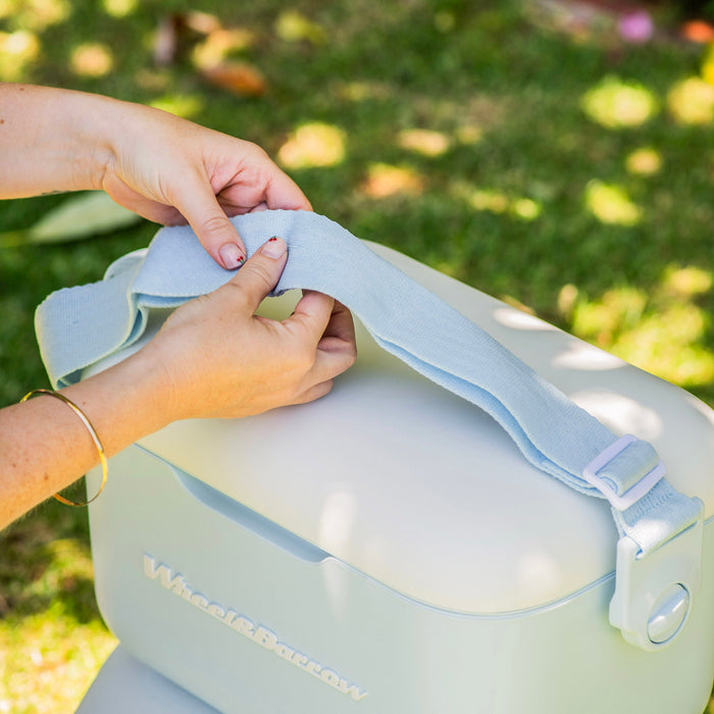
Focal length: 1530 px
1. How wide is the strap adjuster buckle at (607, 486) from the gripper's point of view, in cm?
3.5 cm
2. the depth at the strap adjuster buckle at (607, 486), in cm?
79.5 cm
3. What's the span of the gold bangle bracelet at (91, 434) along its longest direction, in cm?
5.9 cm
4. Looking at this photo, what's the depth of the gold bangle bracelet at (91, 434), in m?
0.780 m
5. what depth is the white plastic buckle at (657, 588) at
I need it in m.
0.803 m
